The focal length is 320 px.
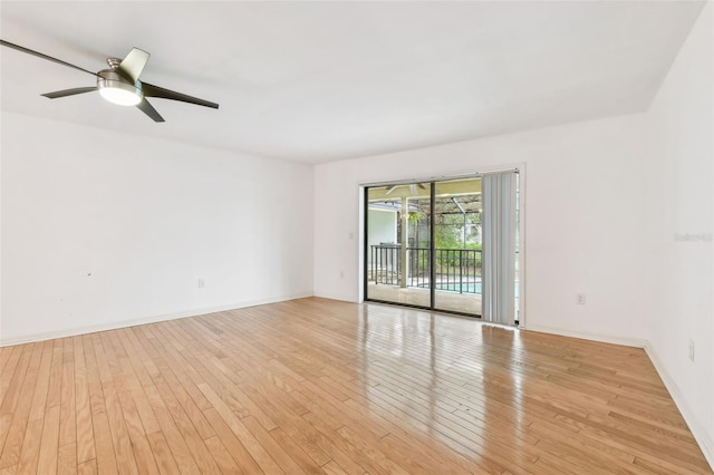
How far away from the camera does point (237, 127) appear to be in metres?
3.83

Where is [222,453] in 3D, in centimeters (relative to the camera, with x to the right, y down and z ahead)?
(-73, 118, 174)

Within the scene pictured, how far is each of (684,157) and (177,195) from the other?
5301mm

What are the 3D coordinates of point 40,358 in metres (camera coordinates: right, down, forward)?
(-3.02, 1.15, 3.06)

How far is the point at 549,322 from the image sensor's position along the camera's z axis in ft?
12.5

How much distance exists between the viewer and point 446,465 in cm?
165

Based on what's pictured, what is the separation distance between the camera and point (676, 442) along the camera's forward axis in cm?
183

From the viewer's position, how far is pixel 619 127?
11.2 ft

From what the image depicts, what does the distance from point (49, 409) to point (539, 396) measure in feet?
11.2

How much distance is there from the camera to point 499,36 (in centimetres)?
201

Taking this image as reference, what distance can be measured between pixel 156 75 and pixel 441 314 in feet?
14.0

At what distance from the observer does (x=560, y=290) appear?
147 inches

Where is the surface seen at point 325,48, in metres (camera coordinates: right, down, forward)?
(-0.21, -1.26, 2.14)

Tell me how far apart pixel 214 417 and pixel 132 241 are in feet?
10.1

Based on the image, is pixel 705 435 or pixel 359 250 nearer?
pixel 705 435

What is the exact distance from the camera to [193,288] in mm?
4676

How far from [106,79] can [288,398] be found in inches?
100

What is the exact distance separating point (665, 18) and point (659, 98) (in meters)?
1.30

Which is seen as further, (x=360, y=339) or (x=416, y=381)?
(x=360, y=339)

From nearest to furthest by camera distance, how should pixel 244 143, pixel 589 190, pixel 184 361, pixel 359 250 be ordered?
pixel 184 361, pixel 589 190, pixel 244 143, pixel 359 250

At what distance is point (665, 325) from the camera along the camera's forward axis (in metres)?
2.66

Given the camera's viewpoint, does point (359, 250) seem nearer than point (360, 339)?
No

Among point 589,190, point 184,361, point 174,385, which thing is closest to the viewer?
point 174,385
